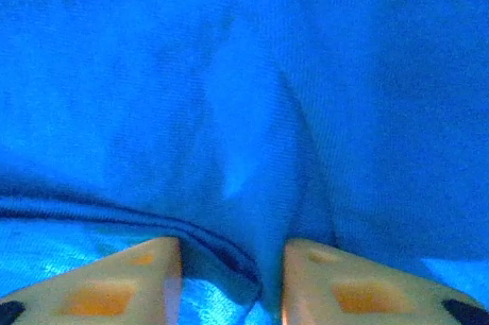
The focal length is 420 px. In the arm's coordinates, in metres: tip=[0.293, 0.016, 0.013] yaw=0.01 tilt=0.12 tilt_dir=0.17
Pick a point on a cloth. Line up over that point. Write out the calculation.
Cloth: at (236, 50)
Where the gripper would land: (228, 257)
Error right in the image ≈ 0.002 m
Error up in the image ≈ 0.047 m
Image right, in the arm's axes = (cos(yaw), sin(yaw)) = (cos(0.01), sin(0.01)) = (1.000, 0.010)
Image up, in the arm's axes = (-sin(yaw), cos(yaw)) = (-0.010, 1.000)
Move = error right · image right + error up · image up = 0.002 · (1.000, 0.010) + 0.047 · (-0.010, 1.000) = (0.002, 0.047) m
Target = tip + move = (0.293, 0.016) + (0.002, 0.047) = (0.295, 0.063) m
Distance to move = √(0.002² + 0.047²) = 0.047 m
Lined up to begin with (within 0.02 m)? 0.047 ≥ 0.02, so no
